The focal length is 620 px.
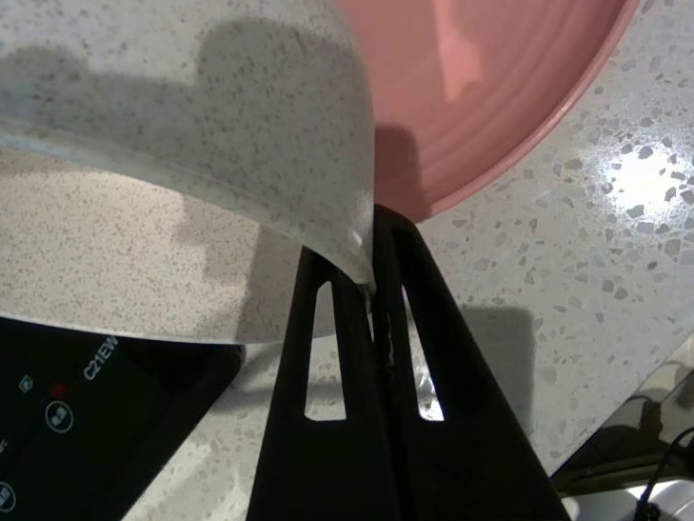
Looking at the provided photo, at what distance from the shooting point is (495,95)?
0.192m

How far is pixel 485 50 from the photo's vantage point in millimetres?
193

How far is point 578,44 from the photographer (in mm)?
172

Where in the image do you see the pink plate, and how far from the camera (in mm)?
(502, 38), 192 mm

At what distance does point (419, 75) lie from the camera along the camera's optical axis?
20.0 cm

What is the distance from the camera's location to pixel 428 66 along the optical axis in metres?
0.199

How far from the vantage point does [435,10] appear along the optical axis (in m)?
0.196

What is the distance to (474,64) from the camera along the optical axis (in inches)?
7.67

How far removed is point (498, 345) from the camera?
20.7 centimetres

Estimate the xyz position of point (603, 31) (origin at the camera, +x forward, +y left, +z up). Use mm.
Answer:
(163, -65, 58)

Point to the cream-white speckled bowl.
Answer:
(26, 105)
